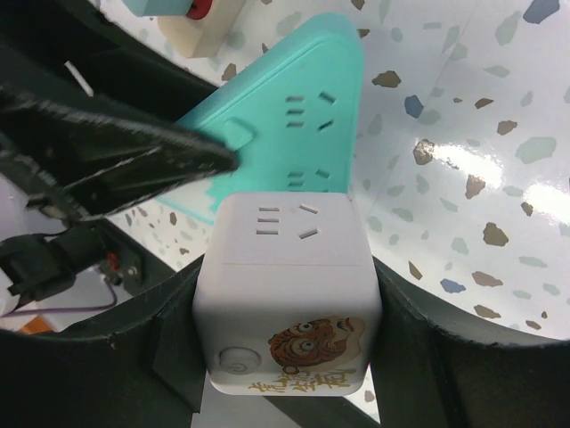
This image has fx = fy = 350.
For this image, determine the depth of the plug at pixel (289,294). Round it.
About 10 centimetres
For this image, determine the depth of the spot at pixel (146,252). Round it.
About 52 centimetres
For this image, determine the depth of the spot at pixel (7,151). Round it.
About 14 centimetres
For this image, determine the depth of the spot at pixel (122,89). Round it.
About 19 centimetres
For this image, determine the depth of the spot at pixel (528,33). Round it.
About 19 centimetres
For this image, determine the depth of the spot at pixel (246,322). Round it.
About 10 centimetres
